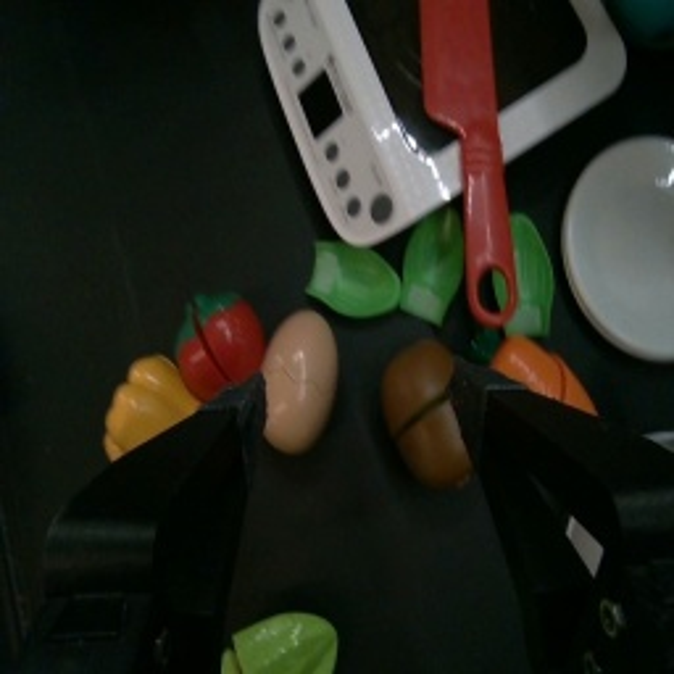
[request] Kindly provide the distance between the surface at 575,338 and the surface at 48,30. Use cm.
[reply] about 42.2 cm
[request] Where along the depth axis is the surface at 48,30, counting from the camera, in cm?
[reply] about 32.7 cm
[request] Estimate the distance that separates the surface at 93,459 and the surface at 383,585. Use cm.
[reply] about 18.7 cm
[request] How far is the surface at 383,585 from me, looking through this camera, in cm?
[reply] about 22.8 cm
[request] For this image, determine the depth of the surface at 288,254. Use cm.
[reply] about 26.9 cm
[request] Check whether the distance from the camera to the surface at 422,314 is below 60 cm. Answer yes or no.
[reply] yes
